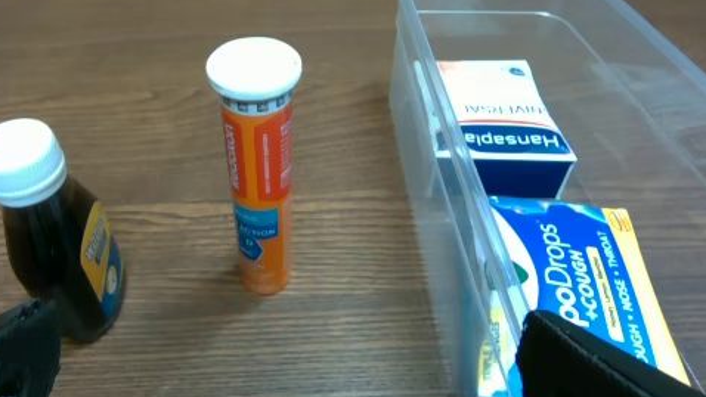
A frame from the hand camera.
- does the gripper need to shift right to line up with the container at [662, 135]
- Yes.
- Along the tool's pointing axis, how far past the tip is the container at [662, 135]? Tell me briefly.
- 16.7 cm forward.
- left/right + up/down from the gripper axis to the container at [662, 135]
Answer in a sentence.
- It's 20.3 cm right and 3.0 cm down.
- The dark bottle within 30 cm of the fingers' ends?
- Yes.
